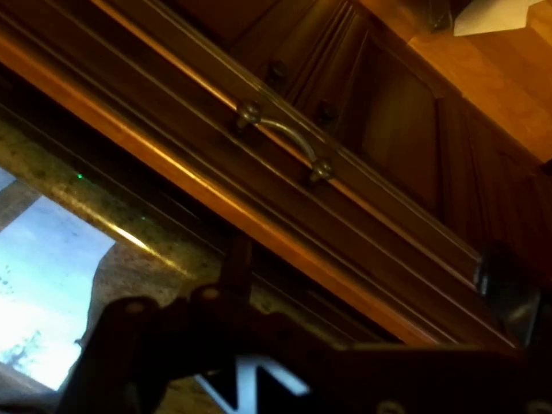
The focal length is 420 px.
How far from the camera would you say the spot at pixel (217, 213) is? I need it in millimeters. Roughly 291 mm.
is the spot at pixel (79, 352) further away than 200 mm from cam Yes.
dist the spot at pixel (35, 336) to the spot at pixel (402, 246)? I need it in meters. Roughly 0.359 m.
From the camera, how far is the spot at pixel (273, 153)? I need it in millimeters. Roughly 346 mm.
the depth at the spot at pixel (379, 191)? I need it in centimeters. Roughly 40.1 cm.
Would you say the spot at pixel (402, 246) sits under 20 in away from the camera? Yes.
